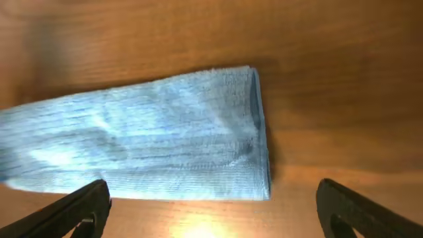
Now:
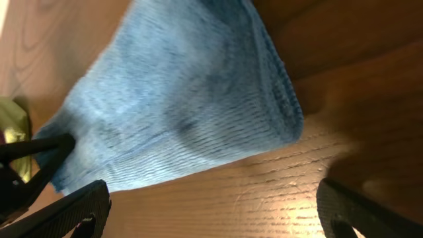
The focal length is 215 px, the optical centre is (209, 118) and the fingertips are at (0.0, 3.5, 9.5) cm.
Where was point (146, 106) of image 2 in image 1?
[165, 140]
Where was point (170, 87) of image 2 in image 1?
[195, 138]
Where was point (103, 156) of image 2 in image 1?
[97, 164]
